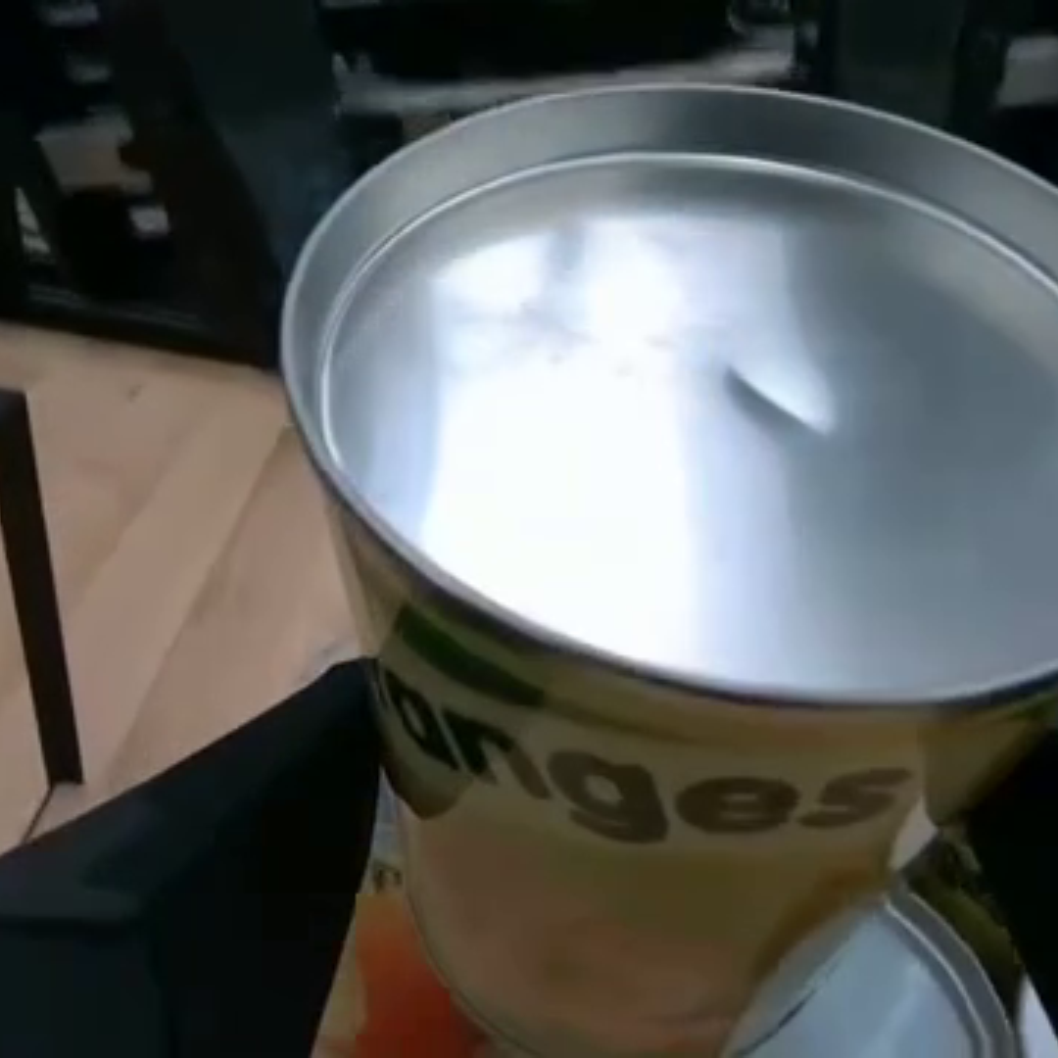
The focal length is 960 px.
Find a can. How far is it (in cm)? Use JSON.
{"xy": [762, 415], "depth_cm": 9.2}
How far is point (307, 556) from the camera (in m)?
0.47
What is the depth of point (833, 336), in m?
0.10
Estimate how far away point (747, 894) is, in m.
0.08
